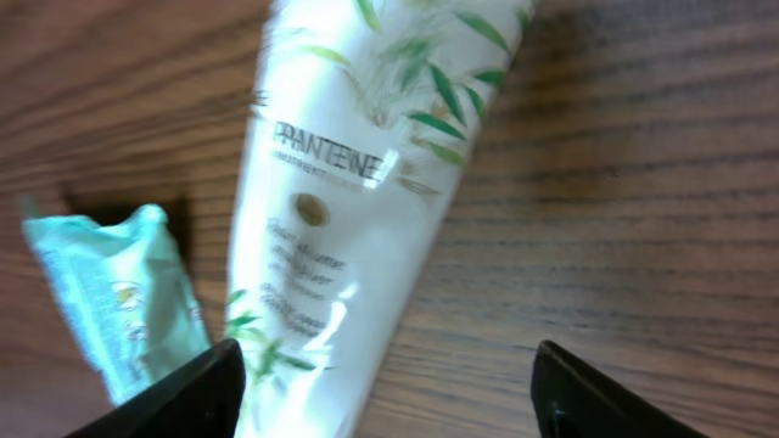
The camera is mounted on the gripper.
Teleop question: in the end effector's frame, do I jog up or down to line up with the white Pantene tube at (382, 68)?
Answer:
up
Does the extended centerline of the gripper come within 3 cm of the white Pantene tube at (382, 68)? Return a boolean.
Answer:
false
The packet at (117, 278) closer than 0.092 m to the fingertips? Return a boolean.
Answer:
false
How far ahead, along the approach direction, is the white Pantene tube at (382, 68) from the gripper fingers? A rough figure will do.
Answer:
around 3 cm
